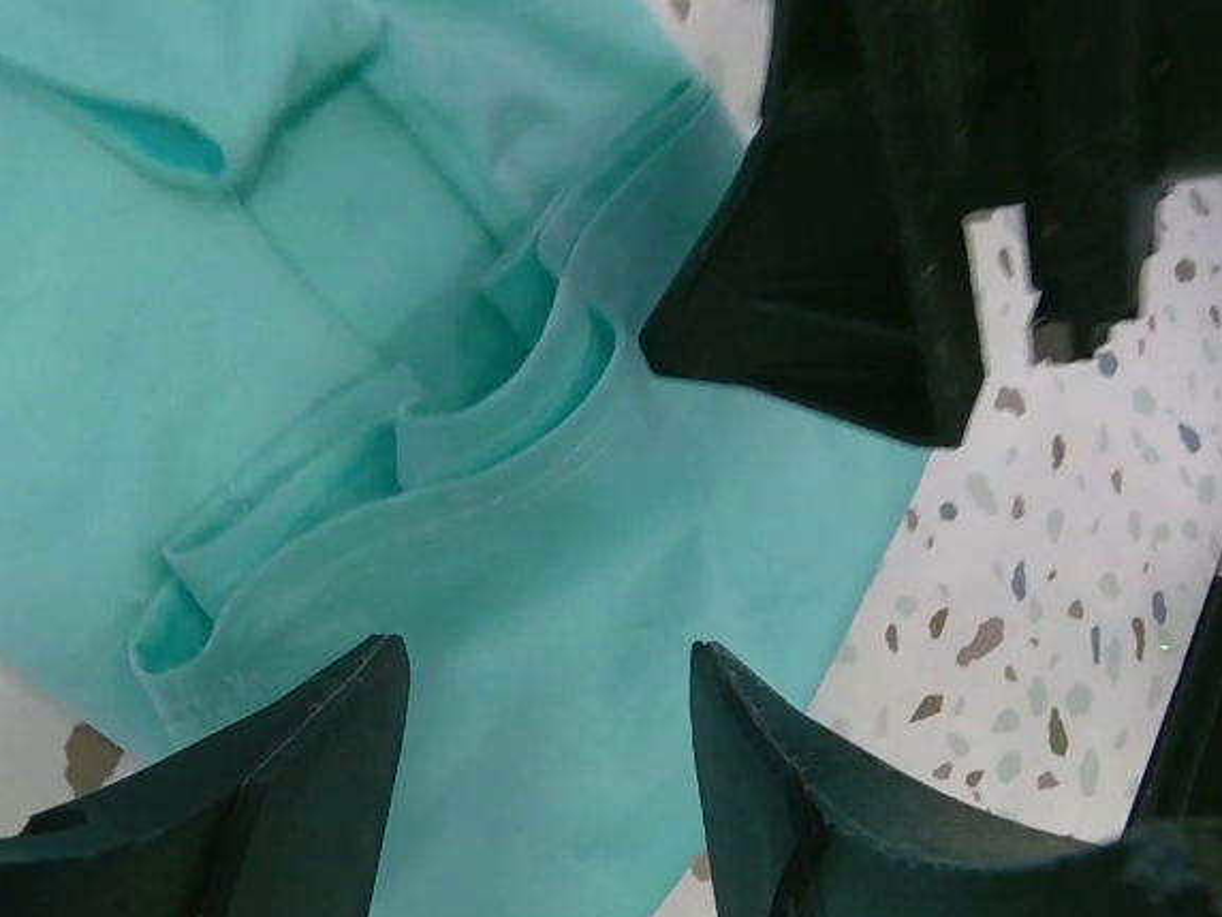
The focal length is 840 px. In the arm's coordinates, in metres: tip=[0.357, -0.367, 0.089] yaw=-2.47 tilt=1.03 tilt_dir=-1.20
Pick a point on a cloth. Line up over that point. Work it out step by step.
Cloth: pixel (276, 289)
Where the gripper would land: (454, 648)
Error right in the picture ≈ -0.042 m
Error up in the picture ≈ 0.084 m
Picture right, in the arm's axes = (cos(yaw), sin(yaw)) = (cos(-2.47), sin(-2.47)) = (-0.783, -0.622)
Picture up, in the arm's axes = (-sin(yaw), cos(yaw)) = (0.622, -0.783)
Move = error right × picture right + error up × picture up = -0.042 × (-0.783, -0.622) + 0.084 × (0.622, -0.783) = (0.085, -0.040) m
Target = tip + move = (0.357, -0.367) + (0.085, -0.040) = (0.442, -0.407) m
Distance to move = √(0.085² + (-0.040)²) = 0.094 m
Lined up already (within 0.02 m)? 0.094 ≥ 0.02, so no
